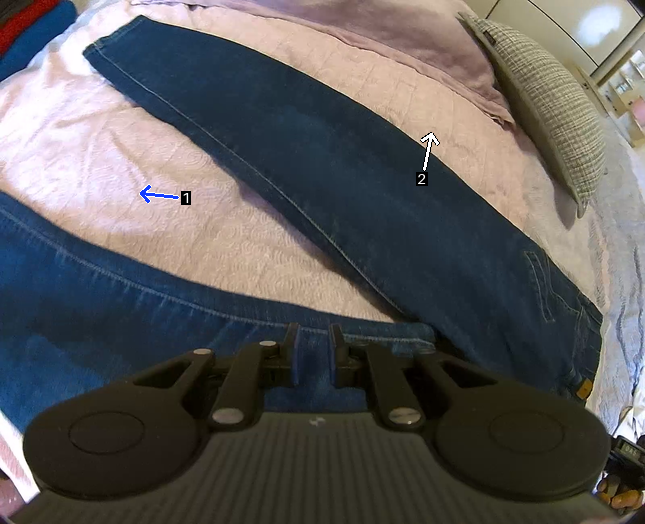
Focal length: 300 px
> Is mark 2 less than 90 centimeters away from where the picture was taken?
yes
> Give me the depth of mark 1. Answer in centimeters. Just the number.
24.0
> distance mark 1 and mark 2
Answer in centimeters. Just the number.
36.4
